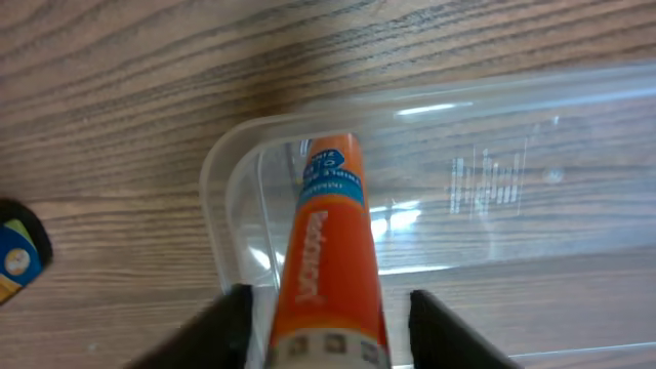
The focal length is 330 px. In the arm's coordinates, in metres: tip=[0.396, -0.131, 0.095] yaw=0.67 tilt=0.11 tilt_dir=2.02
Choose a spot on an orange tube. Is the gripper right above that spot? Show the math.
Orange tube: pixel (328, 237)
Going straight down, the gripper lands at: (323, 182)
Gap right in the image ≈ 0.001 m
Gap up in the image ≈ 0.021 m, ignoring height (the point only appears below the landing spot because of the viewpoint)
Image right, in the arm's axes = (cos(yaw), sin(yaw)) = (cos(0.67), sin(0.67)) = (0.784, 0.621)
Image up, in the arm's axes = (-sin(yaw), cos(yaw)) = (-0.621, 0.784)
Move = gap right × image right + gap up × image up = 0.001 × (0.784, 0.621) + 0.021 × (-0.621, 0.784) = (-0.012, 0.017) m
Target = tip + move = (0.396, -0.131) + (-0.012, 0.017) = (0.384, -0.114) m
Length of the move = √((-0.012)² + 0.017²) = 0.021 m
Lined up (within 0.02 m)? 0.021 ≥ 0.02, so no
